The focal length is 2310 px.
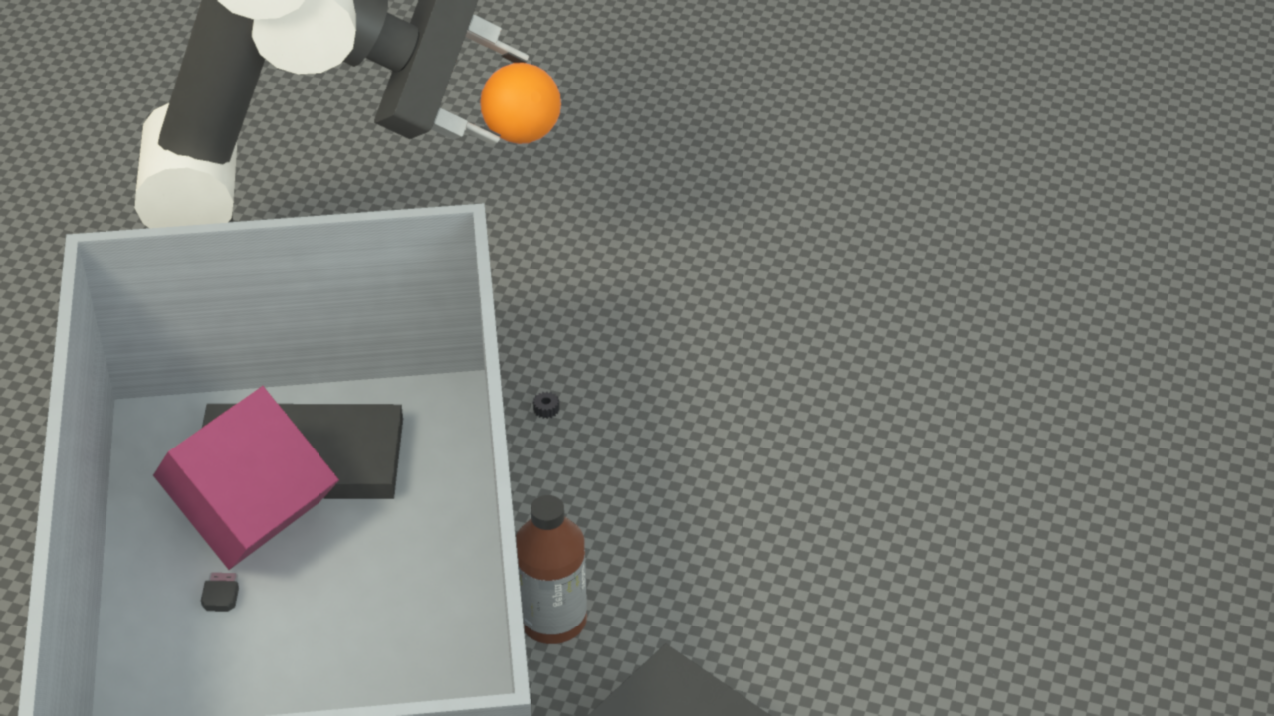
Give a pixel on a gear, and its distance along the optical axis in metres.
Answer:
(546, 405), 2.337 metres

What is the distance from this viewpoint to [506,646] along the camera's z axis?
2.133m

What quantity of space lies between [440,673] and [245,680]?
177 millimetres

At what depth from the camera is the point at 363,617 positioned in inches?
84.97

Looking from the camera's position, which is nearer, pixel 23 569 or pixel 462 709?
pixel 462 709

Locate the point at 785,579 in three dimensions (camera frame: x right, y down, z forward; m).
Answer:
(0.141, 0.210, 2.192)

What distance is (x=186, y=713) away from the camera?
2.081m

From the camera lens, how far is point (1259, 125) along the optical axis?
2664 mm

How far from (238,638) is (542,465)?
0.351 metres

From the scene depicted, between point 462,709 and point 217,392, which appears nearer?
point 462,709

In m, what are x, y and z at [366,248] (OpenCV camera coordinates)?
(-0.263, -0.107, 2.251)

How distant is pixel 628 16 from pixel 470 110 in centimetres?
25.8

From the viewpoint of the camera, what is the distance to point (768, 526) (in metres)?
2.238

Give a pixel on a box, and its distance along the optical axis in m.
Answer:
[245,476], 2.158 m

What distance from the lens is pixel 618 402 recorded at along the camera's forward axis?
7.734 ft

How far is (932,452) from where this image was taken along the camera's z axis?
230.6cm

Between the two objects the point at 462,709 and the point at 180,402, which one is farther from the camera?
the point at 180,402

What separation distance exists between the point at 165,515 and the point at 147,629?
0.141m

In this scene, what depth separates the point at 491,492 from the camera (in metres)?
2.267
